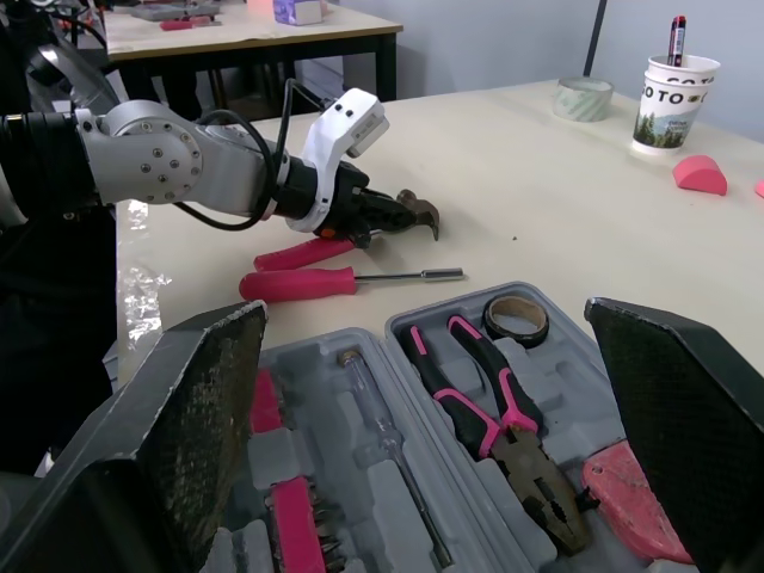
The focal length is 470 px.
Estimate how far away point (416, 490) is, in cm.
22.3
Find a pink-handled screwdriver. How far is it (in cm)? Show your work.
Position in the image: (312, 283)
Endpoints: (239, 288), (463, 274)
Apparent size = √((463 − 239)² + (288 − 274)²) = 224 px
Physical size ≈ 17.3 cm
Depth = focal length × physical size / apparent size = 470 × 17.3 / 224 = 36.3 cm
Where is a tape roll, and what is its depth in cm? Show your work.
Position in the image: (581, 98)
Endpoints: (554, 95), (609, 104)
Apparent size = √((609 − 554)² + (104 − 95)²) = 56 px
Physical size ≈ 7.8 cm
Depth = focal length × physical size / apparent size = 470 × 7.8 / 56 = 65.5 cm
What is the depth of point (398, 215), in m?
0.407
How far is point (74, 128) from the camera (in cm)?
27.4
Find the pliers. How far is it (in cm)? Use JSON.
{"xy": [507, 441], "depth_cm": 24.6}
